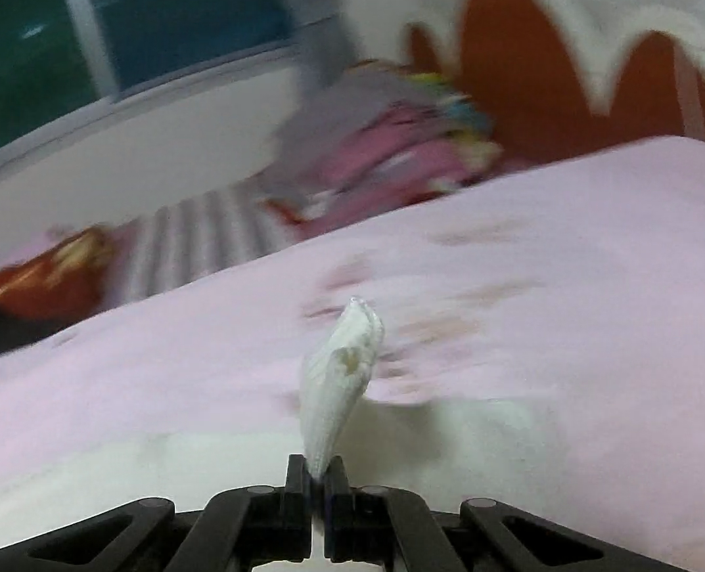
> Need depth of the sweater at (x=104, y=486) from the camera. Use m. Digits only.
0.29
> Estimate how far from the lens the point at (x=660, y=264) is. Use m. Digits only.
0.38
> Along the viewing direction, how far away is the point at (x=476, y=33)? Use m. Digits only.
1.28
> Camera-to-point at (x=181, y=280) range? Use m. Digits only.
1.18
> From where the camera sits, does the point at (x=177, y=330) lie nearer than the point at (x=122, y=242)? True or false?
true
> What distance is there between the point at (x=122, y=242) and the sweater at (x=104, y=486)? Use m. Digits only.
1.42
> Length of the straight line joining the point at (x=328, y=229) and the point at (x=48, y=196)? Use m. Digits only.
1.18
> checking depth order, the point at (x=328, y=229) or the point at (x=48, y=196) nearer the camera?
point at (x=328, y=229)
